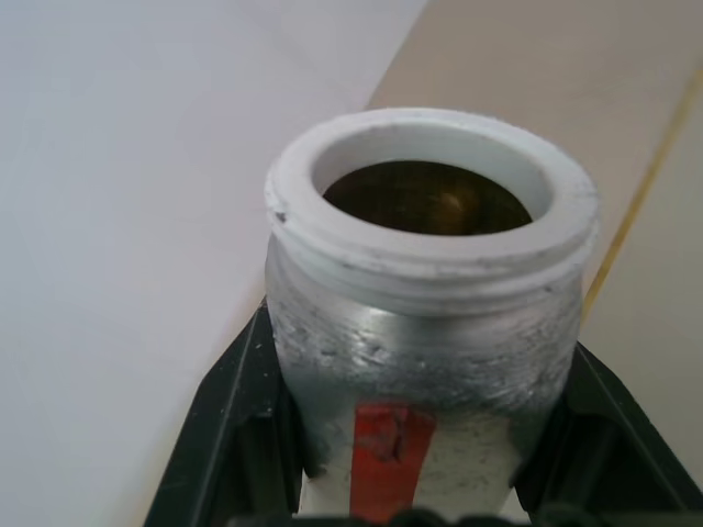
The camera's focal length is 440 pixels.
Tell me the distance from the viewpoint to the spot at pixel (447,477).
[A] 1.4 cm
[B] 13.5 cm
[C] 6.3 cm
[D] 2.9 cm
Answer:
C
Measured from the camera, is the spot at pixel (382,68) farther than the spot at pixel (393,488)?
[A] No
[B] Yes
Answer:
B
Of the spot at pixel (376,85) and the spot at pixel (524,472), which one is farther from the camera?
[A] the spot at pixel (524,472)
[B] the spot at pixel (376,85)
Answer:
B
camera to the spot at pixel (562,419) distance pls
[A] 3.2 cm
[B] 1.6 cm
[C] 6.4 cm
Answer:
C
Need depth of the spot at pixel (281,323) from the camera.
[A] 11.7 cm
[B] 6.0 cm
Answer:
B
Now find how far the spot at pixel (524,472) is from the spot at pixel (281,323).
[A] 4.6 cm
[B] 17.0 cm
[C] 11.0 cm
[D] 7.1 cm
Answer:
A
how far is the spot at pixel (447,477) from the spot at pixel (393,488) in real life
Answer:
0.8 cm
